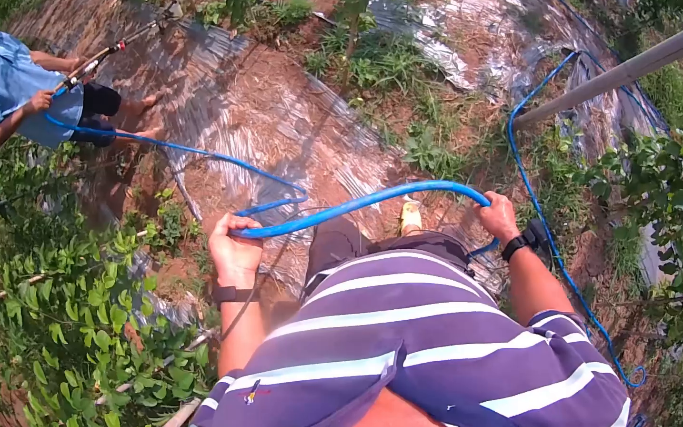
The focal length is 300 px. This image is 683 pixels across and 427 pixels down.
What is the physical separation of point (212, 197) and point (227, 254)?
3.537 ft

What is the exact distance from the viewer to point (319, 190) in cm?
137.3

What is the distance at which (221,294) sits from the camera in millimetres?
442

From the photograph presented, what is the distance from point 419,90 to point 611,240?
144.1cm

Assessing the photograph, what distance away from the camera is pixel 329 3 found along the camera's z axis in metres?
1.41

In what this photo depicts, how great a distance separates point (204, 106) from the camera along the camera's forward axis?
4.709 feet

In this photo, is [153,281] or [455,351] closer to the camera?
[455,351]

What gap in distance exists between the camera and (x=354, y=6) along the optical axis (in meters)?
0.81

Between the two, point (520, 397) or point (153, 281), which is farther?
point (153, 281)

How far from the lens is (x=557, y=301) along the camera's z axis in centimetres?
36.4

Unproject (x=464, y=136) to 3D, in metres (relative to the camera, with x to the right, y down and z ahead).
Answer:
(0.623, -0.374, 1.354)

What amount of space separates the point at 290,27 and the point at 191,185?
103.9 centimetres

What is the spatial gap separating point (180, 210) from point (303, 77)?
97.2cm

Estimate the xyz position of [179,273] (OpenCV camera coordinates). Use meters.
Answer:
(-0.893, 0.354, 1.434)

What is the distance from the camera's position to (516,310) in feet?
1.39

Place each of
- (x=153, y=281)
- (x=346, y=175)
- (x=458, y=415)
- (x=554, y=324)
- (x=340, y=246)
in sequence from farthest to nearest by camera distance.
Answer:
(x=346, y=175)
(x=153, y=281)
(x=340, y=246)
(x=554, y=324)
(x=458, y=415)

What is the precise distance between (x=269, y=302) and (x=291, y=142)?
80.3 centimetres

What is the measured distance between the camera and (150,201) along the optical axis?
148.9 centimetres

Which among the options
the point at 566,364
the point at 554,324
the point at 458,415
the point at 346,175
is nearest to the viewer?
the point at 458,415

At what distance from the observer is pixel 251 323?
0.45 m

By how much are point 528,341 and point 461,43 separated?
1720 mm

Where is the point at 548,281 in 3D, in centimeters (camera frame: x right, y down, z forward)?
(34.3, 12.6, 39.6)
